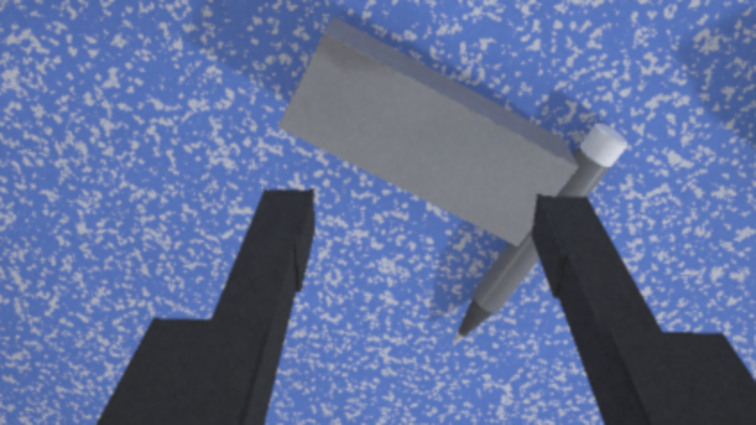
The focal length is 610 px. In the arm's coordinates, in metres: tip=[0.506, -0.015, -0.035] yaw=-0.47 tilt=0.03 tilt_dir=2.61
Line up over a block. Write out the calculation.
Block: at (425, 133)
Spot straight below the gripper: (423, 156)
Gap right in the image: about 0.000 m
Gap up in the image: about 0.009 m
Image right, in the arm's axes = (cos(yaw), sin(yaw)) = (cos(-0.47), sin(-0.47)) = (0.892, -0.453)
Image up, in the arm's axes = (-sin(yaw), cos(yaw)) = (0.453, 0.892)
Move = gap right * image right + gap up * image up = 0.000 * (0.892, -0.453) + 0.009 * (0.453, 0.892) = (0.004, 0.008) m
New position = tip + move = (0.506, -0.015) + (0.004, 0.008) = (0.510, -0.007) m
Length of the move = sqrt(0.004^2 + 0.008^2) = 0.009 m
Lined up already (within 0.02 m)? 0.009 < 0.02, so yes
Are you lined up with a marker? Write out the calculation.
Marker: at (524, 257)
Spot straight below the gripper: (423, 156)
Gap right in the image: about 0.042 m
Gap up in the image: about -0.048 m
Image right, in the arm's axes = (cos(yaw), sin(yaw)) = (cos(-0.47), sin(-0.47)) = (0.892, -0.453)
Image up, in the arm's axes = (-sin(yaw), cos(yaw)) = (0.453, 0.892)
Move = gap right * image right + gap up * image up = 0.042 * (0.892, -0.453) + (-0.048) * (0.453, 0.892) = (0.016, -0.062) m
New position = tip + move = (0.506, -0.015) + (0.016, -0.062) = (0.522, -0.077) m
Length of the move = sqrt(0.016^2 + (-0.062)^2) = 0.064 m
Lined up (within 0.02 m)? 0.064 >= 0.02, so no
